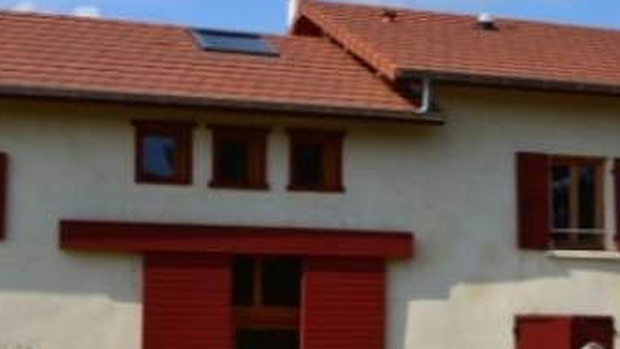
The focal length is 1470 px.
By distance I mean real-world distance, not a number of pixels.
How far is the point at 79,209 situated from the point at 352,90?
3991 mm

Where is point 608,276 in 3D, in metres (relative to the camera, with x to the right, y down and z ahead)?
(4.08, 1.40, 19.94)

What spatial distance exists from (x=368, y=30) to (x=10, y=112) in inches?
232

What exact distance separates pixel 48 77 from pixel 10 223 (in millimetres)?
1833

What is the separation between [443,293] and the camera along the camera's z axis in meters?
19.2

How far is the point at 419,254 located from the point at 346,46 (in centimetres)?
370

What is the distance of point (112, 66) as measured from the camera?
18.7 m

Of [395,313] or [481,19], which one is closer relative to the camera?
[395,313]

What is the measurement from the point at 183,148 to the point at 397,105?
2850 mm

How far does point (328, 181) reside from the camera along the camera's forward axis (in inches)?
749

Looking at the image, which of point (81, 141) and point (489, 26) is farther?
point (489, 26)

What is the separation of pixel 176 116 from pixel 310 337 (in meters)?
3.25

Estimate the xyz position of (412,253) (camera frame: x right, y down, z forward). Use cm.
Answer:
(134, 103, 1910)

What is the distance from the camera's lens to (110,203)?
18086mm

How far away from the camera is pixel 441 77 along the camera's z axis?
18.9 m

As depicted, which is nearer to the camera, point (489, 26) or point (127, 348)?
point (127, 348)

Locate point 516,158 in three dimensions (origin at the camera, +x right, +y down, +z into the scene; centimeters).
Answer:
(279, -22, 1980)

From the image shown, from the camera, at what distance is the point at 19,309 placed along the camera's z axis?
17569 mm

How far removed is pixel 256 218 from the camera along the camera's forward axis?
18.6 metres

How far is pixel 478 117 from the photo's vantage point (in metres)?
19.8

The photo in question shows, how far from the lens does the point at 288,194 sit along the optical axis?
1874 cm
